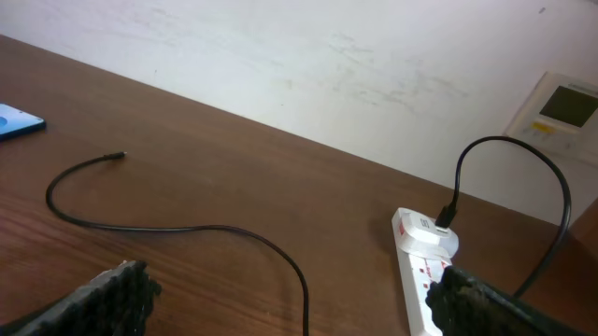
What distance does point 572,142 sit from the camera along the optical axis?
0.547 meters

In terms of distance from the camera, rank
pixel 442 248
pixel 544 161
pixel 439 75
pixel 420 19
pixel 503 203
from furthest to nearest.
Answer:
pixel 503 203 > pixel 544 161 > pixel 439 75 > pixel 420 19 > pixel 442 248

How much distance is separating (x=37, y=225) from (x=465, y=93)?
25.10 inches

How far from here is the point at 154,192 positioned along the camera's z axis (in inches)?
14.22

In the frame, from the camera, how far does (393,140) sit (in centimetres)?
60.8

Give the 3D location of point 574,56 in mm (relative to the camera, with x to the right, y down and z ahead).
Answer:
(459, -183, 497)

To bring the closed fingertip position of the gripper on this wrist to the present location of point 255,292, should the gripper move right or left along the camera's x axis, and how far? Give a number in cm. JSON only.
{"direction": "left", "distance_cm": 3.8}

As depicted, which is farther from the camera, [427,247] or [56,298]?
[427,247]

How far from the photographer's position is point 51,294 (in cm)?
23.1

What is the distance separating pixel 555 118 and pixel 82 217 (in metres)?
0.724

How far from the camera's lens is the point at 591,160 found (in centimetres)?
56.0

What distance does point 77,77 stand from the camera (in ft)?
1.844

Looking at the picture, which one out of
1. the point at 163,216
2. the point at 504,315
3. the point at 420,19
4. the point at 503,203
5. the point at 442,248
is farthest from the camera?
the point at 503,203

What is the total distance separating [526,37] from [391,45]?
0.702 feet

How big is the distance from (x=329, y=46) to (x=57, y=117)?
0.445 metres

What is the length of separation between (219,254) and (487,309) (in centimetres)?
27.6

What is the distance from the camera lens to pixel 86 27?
0.593m

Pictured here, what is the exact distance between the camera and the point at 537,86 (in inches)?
20.48

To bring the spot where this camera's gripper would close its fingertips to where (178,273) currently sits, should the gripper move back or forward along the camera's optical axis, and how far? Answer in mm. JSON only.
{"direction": "forward", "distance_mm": 183}

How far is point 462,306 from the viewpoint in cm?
8.1

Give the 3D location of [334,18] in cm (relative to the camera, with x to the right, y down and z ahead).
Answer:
(6.5, -25.8, 52.3)

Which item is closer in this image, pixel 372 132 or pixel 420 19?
pixel 420 19

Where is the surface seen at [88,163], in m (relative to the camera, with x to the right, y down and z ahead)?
(-0.254, -0.004, 0.367)

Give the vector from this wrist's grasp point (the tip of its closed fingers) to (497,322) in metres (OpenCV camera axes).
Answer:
(0.045, 0.000, -0.027)

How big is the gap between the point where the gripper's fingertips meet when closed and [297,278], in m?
0.234

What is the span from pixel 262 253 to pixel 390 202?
26.7 centimetres

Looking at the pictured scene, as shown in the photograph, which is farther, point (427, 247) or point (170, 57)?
point (170, 57)
